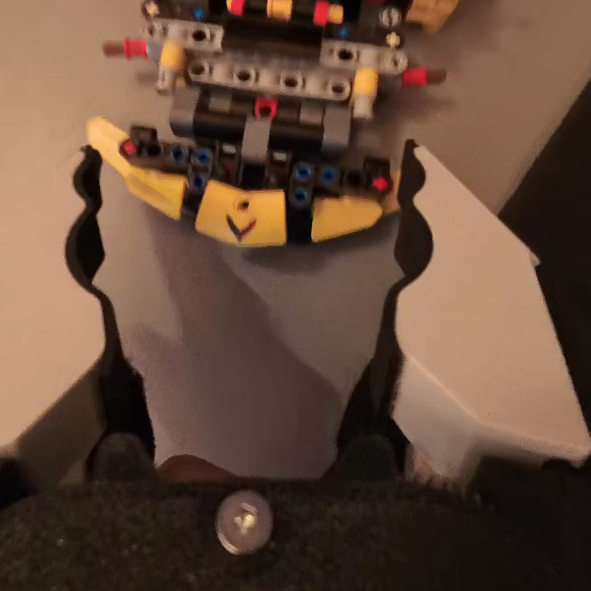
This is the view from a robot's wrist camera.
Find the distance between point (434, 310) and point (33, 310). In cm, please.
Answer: roughly 6.6 cm
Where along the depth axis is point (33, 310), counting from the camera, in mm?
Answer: roughly 78 mm
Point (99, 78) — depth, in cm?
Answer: roughly 16.4 cm
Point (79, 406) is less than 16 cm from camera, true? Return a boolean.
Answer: true
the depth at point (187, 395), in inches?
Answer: roughly 6.5 in
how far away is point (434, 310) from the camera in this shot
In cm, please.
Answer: roughly 8.4 cm
